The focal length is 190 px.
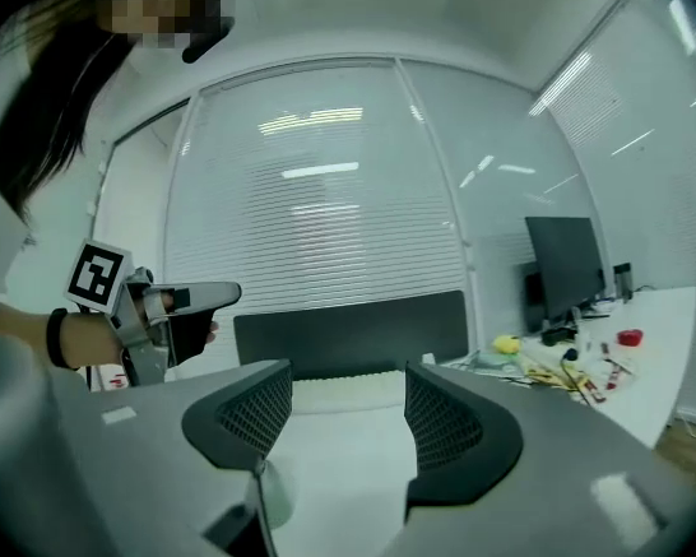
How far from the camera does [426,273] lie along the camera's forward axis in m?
0.655

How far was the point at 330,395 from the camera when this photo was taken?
0.476 m

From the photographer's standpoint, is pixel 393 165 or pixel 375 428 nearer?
pixel 375 428

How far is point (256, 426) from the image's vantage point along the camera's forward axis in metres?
0.078

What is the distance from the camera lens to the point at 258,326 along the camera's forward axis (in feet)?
1.974

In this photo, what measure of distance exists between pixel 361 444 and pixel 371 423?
0.066 metres

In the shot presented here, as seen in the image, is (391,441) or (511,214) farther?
(511,214)

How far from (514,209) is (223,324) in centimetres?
132.3

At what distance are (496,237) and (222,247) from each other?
3.624ft

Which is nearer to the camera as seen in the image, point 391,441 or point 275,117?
point 391,441

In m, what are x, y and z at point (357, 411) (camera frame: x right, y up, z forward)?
(0.024, -0.331, 0.430)

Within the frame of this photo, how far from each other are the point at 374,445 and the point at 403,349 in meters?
0.336

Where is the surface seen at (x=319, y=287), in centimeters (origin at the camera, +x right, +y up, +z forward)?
(-9.7, -3.0, 64.5)

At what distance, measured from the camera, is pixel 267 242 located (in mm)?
656

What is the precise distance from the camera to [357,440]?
1.067 feet

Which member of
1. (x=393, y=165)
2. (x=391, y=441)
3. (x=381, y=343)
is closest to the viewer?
(x=391, y=441)

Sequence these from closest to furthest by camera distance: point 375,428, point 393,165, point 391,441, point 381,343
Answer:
point 391,441
point 375,428
point 381,343
point 393,165

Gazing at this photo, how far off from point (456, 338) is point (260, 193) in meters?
0.906

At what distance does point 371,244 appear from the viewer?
661 mm

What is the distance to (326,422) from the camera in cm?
39.3

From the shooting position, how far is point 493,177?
2.319 ft

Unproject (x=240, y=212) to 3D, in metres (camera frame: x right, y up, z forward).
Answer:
(-0.420, 0.255, 0.665)

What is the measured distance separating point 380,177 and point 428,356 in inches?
26.56
